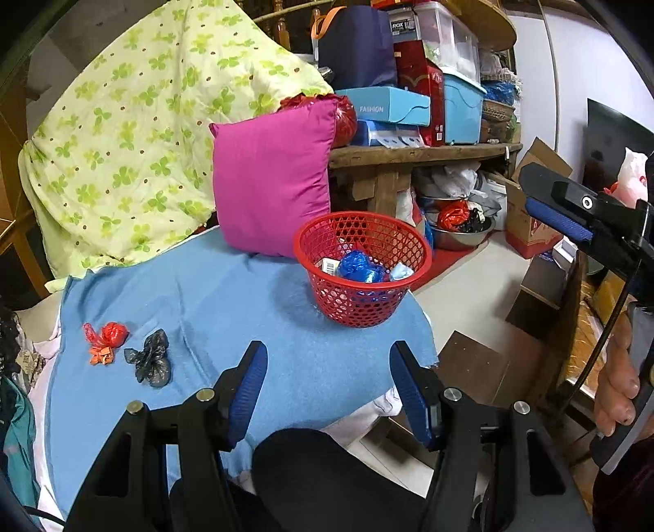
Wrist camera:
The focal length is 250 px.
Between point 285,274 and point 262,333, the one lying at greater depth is point 285,274.
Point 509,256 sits 126.6cm from the camera.
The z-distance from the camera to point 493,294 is 104.1cm.
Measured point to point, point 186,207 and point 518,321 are 150.6cm apart.
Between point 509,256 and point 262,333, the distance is 153.2cm.
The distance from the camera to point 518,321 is 83.8cm.
